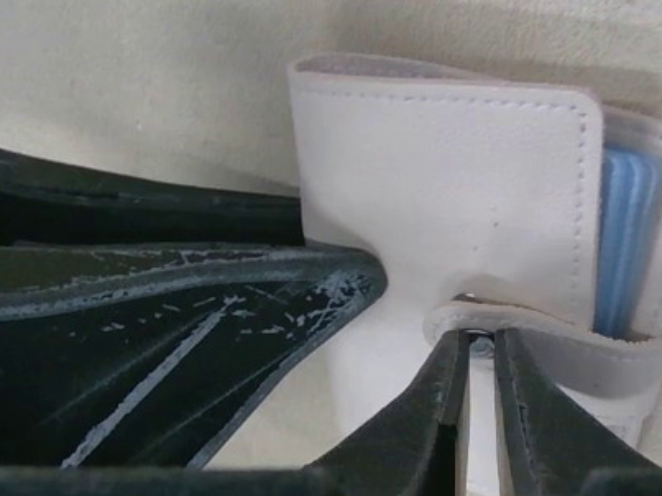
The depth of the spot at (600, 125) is 12.3 cm.
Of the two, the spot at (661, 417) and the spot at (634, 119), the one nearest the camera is the spot at (634, 119).
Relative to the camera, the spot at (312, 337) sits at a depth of 16.0 cm.
